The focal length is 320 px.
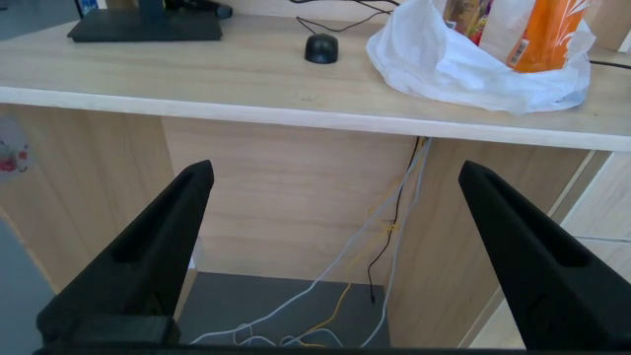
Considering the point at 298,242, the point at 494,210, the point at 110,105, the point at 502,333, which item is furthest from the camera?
the point at 298,242

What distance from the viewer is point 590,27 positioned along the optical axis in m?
0.728

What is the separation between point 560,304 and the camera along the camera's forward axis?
3.11 inches

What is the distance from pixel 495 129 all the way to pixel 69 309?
38.3cm

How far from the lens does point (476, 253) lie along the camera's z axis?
0.621m

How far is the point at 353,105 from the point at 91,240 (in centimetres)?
64.3

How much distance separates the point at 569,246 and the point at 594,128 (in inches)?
14.69

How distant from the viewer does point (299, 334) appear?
3.757 feet

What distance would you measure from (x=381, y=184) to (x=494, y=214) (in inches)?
35.04

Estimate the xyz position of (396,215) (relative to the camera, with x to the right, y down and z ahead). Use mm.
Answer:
(252, 88, 1048)

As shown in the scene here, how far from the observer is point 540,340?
0.087 m

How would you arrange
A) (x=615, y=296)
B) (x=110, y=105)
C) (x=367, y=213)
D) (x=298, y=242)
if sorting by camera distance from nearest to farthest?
1. (x=615, y=296)
2. (x=110, y=105)
3. (x=367, y=213)
4. (x=298, y=242)

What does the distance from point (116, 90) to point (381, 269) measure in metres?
1.069

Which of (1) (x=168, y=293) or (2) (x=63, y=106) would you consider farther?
(2) (x=63, y=106)

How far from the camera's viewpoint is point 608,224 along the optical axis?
43.5 cm

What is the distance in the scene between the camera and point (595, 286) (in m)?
0.077

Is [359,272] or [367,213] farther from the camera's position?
[359,272]

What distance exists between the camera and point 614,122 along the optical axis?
38.1 cm

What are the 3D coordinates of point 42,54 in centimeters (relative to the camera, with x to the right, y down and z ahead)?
(-37.4, -18.2, 43.7)

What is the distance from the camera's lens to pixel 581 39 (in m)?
0.487

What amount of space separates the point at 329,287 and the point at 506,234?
4.000 feet

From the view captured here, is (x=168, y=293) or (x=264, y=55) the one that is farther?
(x=264, y=55)

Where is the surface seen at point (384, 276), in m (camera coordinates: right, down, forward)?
(0.251, 0.338, 1.251)
